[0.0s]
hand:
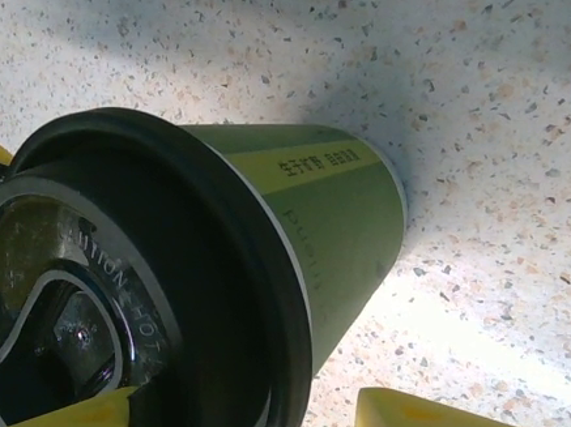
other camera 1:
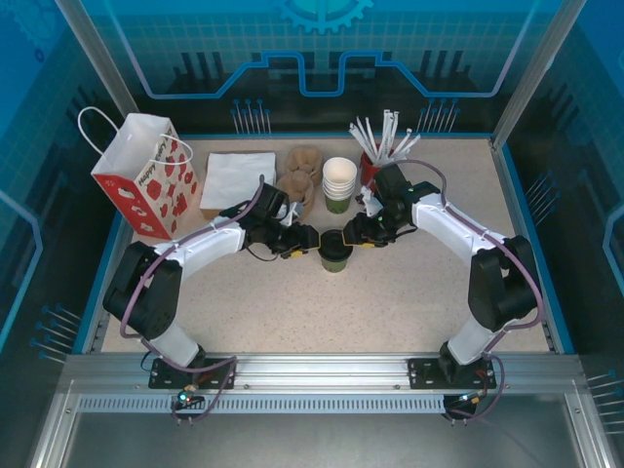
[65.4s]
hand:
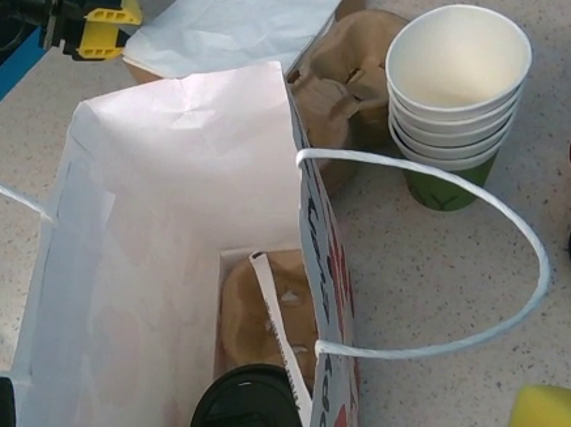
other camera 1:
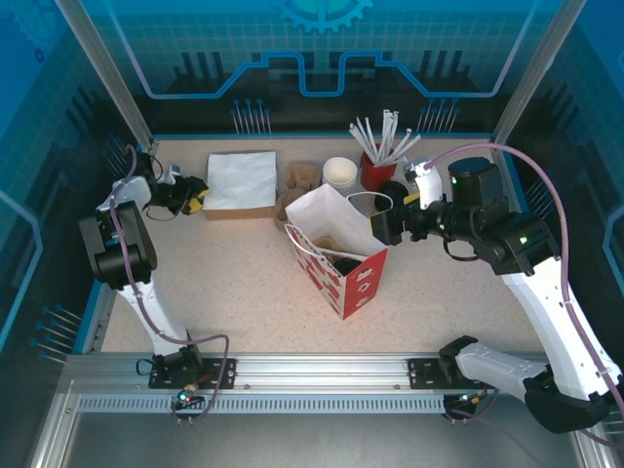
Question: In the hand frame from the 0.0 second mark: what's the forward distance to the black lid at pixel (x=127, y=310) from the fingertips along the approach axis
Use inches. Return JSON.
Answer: {"answer_in": 0.2}

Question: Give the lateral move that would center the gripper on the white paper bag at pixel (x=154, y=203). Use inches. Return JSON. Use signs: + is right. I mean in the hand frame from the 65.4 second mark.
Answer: {"right_in": -2.6}

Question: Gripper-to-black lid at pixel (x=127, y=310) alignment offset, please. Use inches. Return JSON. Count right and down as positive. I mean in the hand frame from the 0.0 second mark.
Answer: {"right_in": -0.9, "down_in": -0.7}

